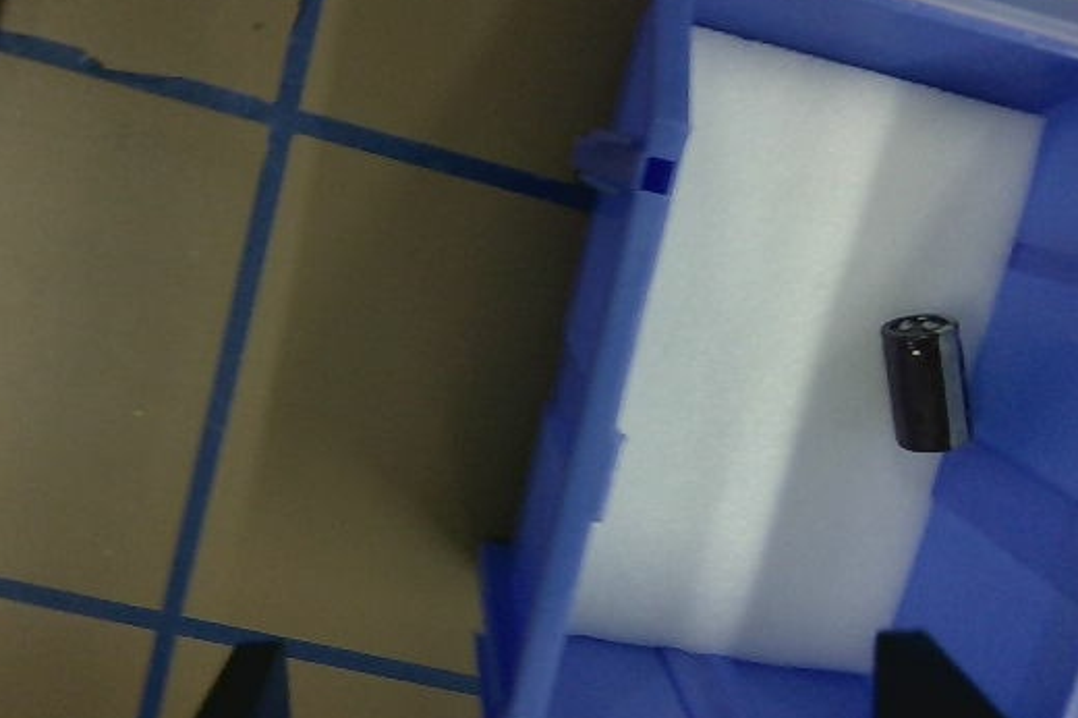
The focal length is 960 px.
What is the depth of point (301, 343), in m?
0.427
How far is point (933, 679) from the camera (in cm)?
12.8
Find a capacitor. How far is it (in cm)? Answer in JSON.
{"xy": [923, 347], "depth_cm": 42.0}
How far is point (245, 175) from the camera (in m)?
0.410
